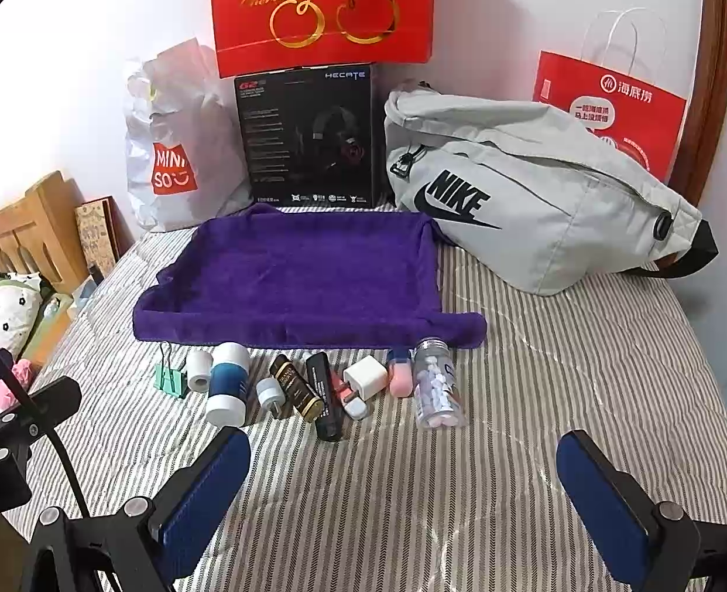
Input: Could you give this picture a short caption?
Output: Small items lined up on a striped bedspread
Input: Would you say the red paper bag at x=610, y=105 lies more than 30 cm from where the camera is?
Output: Yes
Input: Can you tell how far the green binder clip at x=170, y=378 is from the camera, in cm?
Output: 31.6
Input: Going by depth from the camera, is the blue-and-white cylinder at x=229, y=391 the nearer one relative to the purple towel at x=303, y=286?
Output: Yes
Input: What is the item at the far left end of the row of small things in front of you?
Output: A binder clip
Input: What's the range from the camera to the white charger at x=365, y=380, in cm?
Output: 29.3
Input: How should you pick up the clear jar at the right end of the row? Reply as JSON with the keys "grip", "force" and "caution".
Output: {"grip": "around the sides of the body", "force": "gentle but firm", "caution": "keep it upright so the contents don't spill if the lid is loose"}
